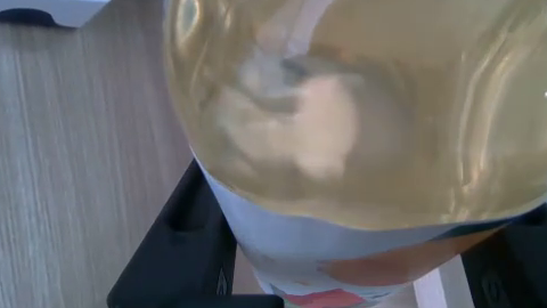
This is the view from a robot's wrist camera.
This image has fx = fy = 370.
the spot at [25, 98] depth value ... 34.5 centimeters
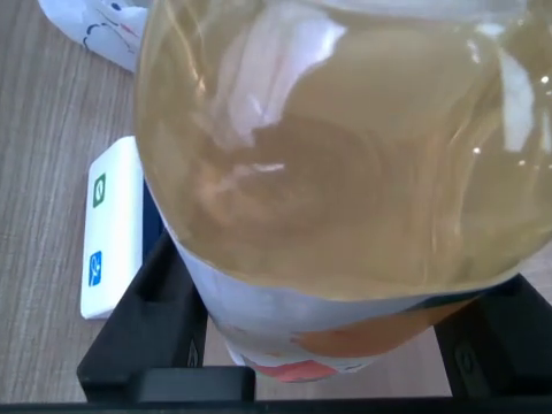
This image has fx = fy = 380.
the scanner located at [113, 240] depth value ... 18.9 centimeters
